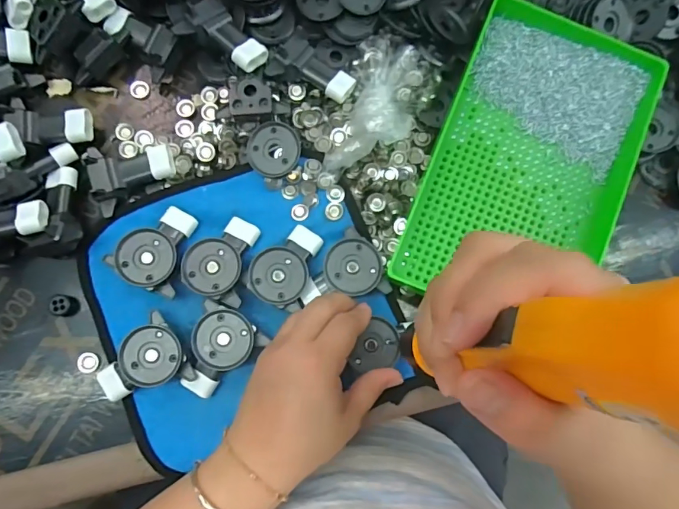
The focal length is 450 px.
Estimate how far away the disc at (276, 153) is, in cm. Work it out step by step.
Edge pixels: (273, 121), (273, 178)
Physical size: about 4.6 cm
Apparent size = 178 - 121 = 57 px
Distance from the camera = focal length * physical size / apparent size = 450 * 4.6 / 57 = 36.3 cm
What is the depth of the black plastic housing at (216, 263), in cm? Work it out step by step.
Edge pixels: (236, 216), (200, 294)
Physical size: about 6.5 cm
Apparent size = sqrt((236 - 200)^2 + (294 - 216)^2) = 86 px
Distance from the camera = focal length * physical size / apparent size = 450 * 6.5 / 86 = 34.0 cm
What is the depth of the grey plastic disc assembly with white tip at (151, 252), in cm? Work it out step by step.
Edge pixels: (171, 205), (143, 289)
Physical size: about 6.6 cm
Apparent size = sqrt((171 - 143)^2 + (289 - 205)^2) = 89 px
Distance from the camera = focal length * physical size / apparent size = 450 * 6.6 / 89 = 33.4 cm
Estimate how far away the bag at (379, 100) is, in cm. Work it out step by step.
Edge pixels: (386, 35), (323, 183)
Physical size: about 12.8 cm
Apparent size = sqrt((386 - 323)^2 + (183 - 35)^2) = 161 px
Distance from the camera = focal length * physical size / apparent size = 450 * 12.8 / 161 = 35.8 cm
